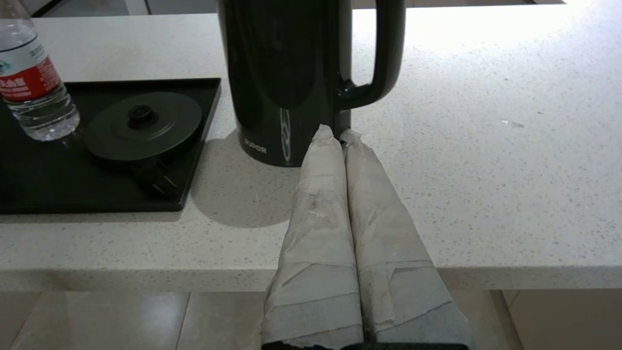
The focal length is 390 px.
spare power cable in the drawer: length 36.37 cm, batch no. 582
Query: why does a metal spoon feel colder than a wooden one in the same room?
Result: Metal conducts heat away from your hand faster than wood does, so it feels colder at the same temperature.
Query: Estimate depth: the surface at (133, 73). (Unit: centimeters) Round it. Just the number.
Result: 60
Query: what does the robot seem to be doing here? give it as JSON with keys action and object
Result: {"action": "reaching for or handling", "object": "dark kettle"}
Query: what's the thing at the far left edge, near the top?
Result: plastic bottle with a red label
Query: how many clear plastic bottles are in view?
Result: just one
Query: Find the distance between the surface at (34, 223) and the camera. (Unit: centimeters) Round it. Just the number.
Result: 39
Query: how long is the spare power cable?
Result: 36.37 cm
Query: At what distance from the camera does the kettle at pixel (284, 52) appear? (Unit: centimeters) Round it. Just the number.
Result: 34
Query: What's the depth of the surface at (338, 75) in this frame? (Unit: centimeters) Round it. Just the number.
Result: 37
